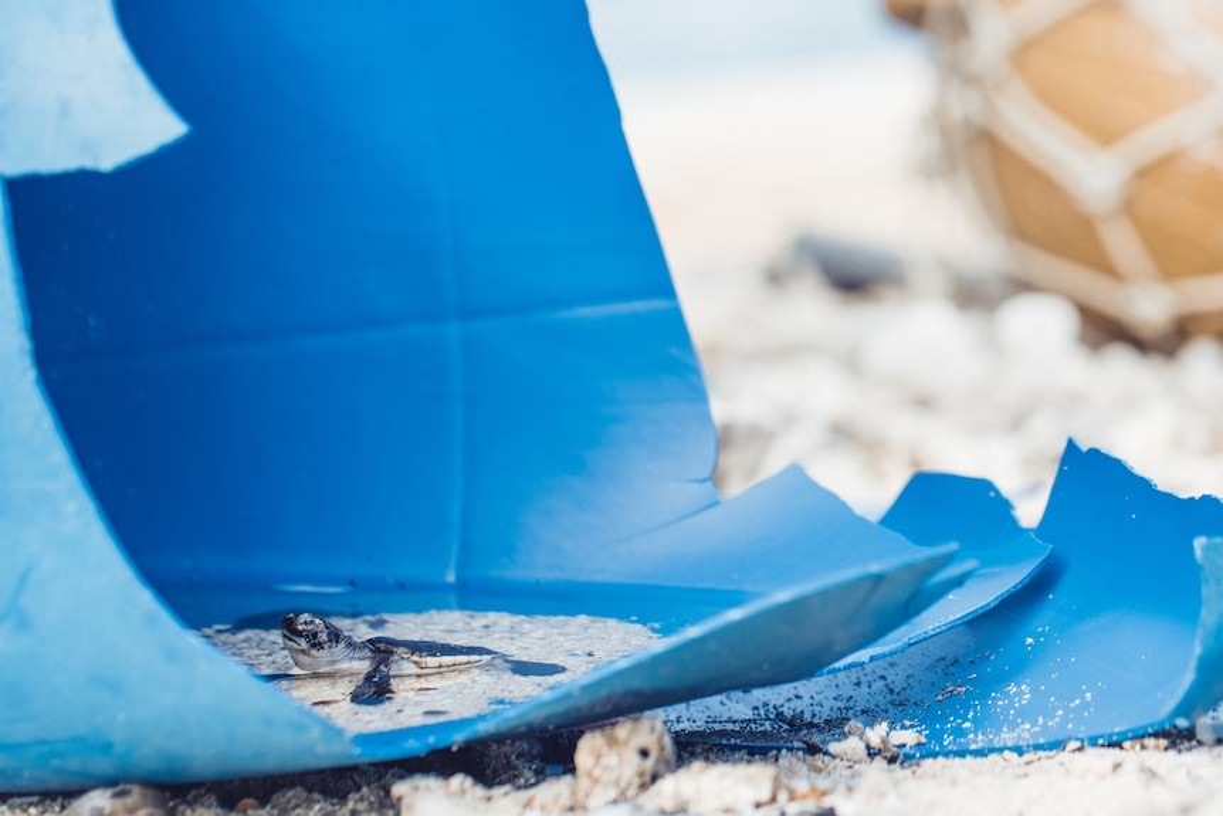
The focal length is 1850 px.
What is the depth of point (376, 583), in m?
0.63
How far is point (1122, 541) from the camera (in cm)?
52.2
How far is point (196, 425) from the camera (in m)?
0.63
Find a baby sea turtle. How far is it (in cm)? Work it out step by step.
Pixel: (369, 654)
Edge pixels: (287, 646), (497, 654)
Size in pixels = √((497 - 287)² + (654 - 646)²) = 210 px
Physical size ≈ 6.3 cm
Distance from the camera = focal length × physical size / size in pixels = 1850 × 6.3 / 210 = 55.5 cm
